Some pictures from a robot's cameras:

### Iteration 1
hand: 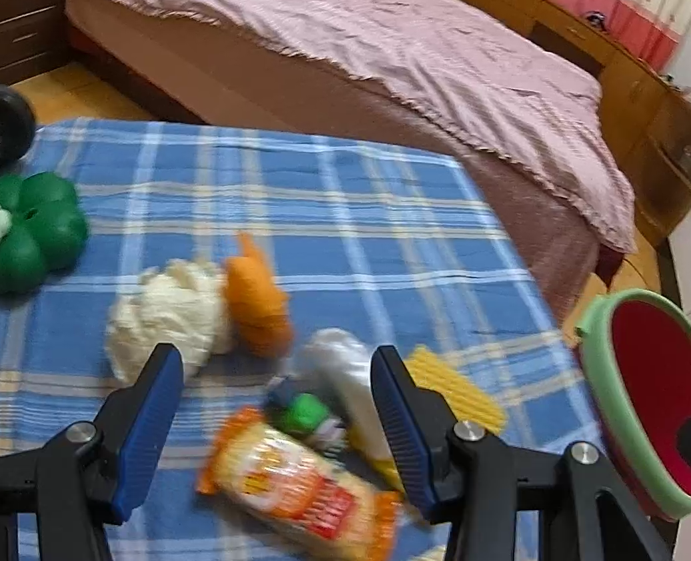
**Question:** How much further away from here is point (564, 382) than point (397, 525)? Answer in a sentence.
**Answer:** The gap is 96 millimetres.

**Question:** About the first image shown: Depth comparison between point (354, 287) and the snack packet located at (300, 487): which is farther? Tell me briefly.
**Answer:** Point (354, 287), by depth.


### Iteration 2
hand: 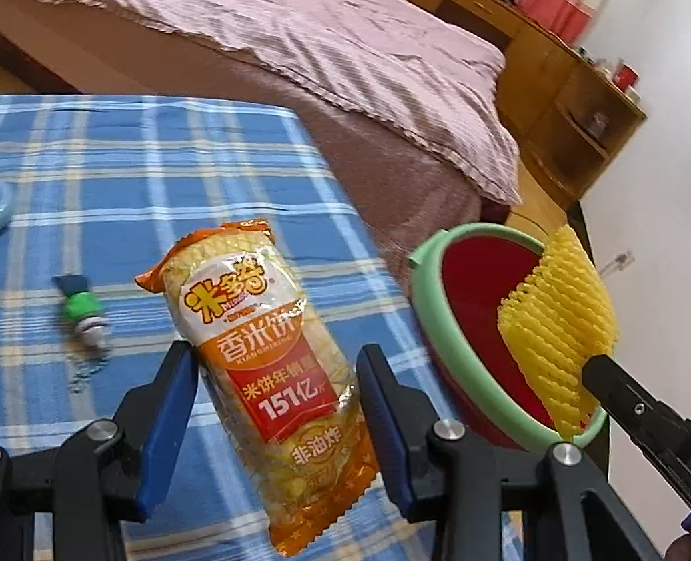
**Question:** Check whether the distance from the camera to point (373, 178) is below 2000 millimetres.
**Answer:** yep

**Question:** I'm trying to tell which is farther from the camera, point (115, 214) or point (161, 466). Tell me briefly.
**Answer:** Looks like point (115, 214).

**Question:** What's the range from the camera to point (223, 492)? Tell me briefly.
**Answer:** About 184 millimetres.

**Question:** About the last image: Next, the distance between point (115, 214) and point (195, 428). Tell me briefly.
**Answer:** About 160 millimetres, straight-line.

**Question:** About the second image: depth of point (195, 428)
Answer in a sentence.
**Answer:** Point (195, 428) sits about 198 millimetres away.


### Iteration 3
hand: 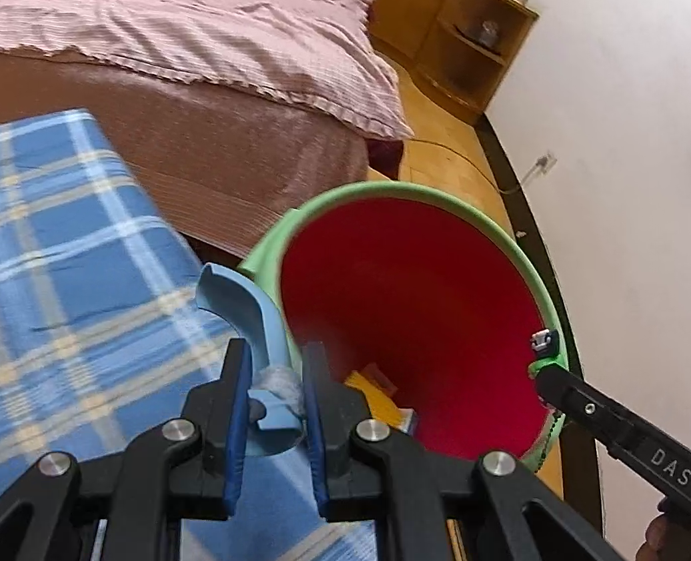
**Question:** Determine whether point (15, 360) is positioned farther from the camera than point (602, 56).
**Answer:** nope

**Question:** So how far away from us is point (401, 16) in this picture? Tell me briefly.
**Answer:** Somewhere near 2299 millimetres.

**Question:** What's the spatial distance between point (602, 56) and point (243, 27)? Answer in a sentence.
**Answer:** It comes to 1390 millimetres.

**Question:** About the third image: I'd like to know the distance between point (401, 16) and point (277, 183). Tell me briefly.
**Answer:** Roughly 2308 millimetres in a straight line.

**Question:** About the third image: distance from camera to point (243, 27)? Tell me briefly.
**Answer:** Close to 625 millimetres.

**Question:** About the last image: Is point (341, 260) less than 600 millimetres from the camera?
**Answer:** yep

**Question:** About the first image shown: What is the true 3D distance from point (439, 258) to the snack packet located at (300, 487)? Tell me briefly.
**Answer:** Close to 210 millimetres.

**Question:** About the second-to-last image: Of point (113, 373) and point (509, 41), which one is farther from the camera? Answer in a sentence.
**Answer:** Point (509, 41) is the more distant one.

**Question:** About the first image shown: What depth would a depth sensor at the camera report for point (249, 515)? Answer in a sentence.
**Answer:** It's about 166 millimetres away.

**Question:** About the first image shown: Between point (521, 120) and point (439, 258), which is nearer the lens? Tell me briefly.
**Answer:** Should be point (439, 258).

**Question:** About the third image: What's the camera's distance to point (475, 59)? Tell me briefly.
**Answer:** About 2093 millimetres.

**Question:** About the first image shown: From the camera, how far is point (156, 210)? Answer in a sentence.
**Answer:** The camera is 255 millimetres from point (156, 210).

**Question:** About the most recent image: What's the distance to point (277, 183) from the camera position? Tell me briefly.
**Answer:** Estimated at 684 millimetres.

